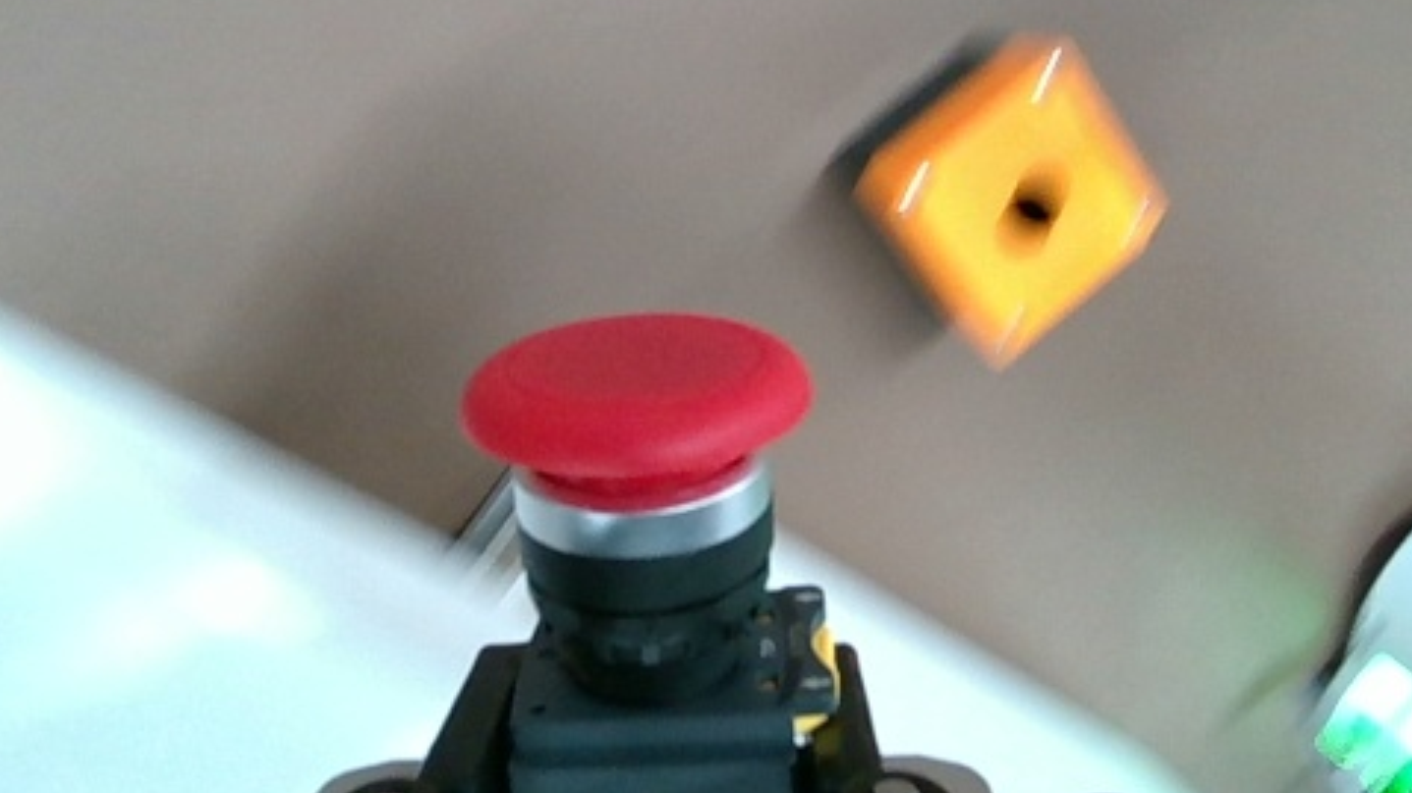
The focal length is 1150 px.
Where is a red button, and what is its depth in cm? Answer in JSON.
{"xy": [647, 408], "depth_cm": 12.3}
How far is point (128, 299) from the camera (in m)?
0.383
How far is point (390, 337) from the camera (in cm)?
41.0
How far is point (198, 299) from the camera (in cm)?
38.9
